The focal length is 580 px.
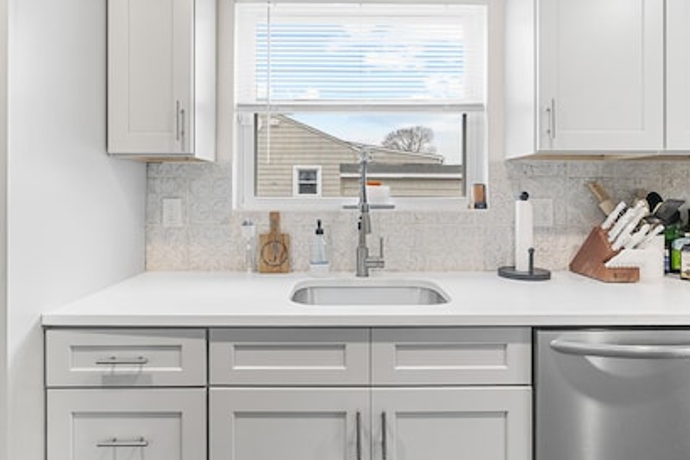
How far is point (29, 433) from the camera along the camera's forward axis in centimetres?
150

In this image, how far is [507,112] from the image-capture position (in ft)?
7.57

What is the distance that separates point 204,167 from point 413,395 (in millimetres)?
1269

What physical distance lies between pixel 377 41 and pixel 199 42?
766mm

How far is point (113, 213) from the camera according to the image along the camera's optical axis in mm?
2006

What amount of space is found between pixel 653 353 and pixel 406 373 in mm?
657

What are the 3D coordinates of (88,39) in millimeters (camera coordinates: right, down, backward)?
(-817, -606, -1785)

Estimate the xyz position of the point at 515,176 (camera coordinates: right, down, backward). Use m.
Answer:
(0.70, -0.23, -2.38)

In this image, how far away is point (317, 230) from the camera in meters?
2.32

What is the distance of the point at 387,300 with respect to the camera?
227 cm

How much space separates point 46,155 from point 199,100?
64 cm

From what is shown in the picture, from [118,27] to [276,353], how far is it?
1.22 metres

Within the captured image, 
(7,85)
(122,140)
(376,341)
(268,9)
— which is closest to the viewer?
(7,85)

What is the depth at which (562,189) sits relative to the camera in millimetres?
2380

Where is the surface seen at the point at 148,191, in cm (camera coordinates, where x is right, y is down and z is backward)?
(-80, -16, -235)

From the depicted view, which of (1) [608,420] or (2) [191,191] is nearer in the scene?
(1) [608,420]

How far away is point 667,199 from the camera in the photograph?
236 cm

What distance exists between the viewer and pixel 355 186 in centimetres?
245

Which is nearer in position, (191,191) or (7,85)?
(7,85)

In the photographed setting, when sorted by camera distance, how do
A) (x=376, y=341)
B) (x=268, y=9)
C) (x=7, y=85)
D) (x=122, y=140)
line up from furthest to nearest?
(x=268, y=9) > (x=122, y=140) > (x=376, y=341) > (x=7, y=85)

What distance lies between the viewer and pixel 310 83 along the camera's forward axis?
239 cm

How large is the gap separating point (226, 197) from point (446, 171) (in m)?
0.94

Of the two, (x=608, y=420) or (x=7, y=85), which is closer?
(x=7, y=85)
